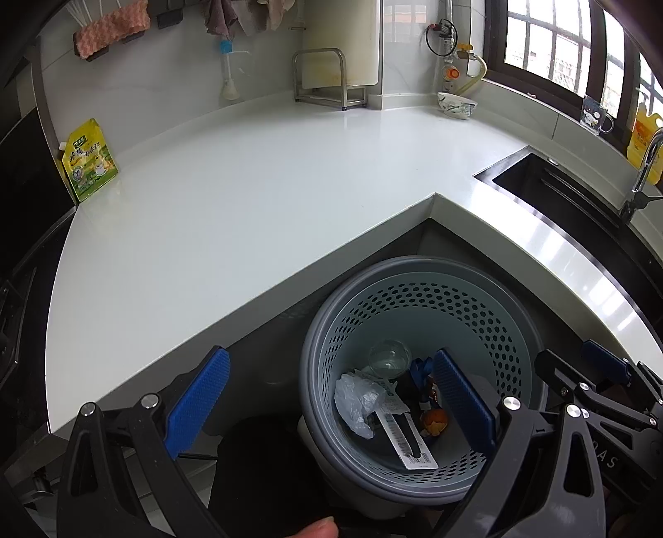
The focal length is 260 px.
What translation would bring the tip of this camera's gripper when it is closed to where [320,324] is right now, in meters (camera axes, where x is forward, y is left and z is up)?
(0.106, 0.011, -0.010)

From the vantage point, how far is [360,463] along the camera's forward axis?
175 mm

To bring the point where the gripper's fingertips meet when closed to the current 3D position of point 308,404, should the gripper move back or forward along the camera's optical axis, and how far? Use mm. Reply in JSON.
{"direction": "forward", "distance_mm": 60}

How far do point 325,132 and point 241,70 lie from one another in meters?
0.368

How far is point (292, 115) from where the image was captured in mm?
499

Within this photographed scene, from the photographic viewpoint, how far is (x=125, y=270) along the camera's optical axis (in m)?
0.199

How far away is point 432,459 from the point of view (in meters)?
0.226

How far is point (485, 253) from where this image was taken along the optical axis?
249mm

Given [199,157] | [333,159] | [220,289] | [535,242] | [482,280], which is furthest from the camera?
[199,157]

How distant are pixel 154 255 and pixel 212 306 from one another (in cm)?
10.9

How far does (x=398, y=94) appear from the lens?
527mm

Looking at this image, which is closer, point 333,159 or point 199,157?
point 333,159

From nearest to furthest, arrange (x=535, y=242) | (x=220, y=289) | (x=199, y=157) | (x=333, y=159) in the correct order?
(x=220, y=289) → (x=535, y=242) → (x=333, y=159) → (x=199, y=157)

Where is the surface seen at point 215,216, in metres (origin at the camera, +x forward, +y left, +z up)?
(0.245, 0.123, 0.065)

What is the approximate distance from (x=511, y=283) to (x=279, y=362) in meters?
0.287

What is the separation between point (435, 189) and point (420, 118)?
14.70 inches

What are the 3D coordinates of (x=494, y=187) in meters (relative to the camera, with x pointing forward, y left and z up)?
(0.283, -0.225, 0.124)

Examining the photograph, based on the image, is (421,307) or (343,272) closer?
(343,272)

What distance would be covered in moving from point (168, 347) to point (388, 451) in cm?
26.3

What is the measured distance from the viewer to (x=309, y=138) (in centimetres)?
38.0

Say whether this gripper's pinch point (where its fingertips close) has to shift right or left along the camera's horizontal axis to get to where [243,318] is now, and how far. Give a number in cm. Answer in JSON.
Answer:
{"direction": "left", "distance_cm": 6.6}

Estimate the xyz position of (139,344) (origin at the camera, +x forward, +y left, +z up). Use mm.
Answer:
(149, 147, -52)

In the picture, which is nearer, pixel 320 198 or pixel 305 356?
pixel 305 356

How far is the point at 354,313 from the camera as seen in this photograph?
0.299 m

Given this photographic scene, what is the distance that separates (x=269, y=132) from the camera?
42.0 centimetres

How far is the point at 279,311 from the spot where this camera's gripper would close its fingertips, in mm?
89

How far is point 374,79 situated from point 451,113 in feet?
0.847
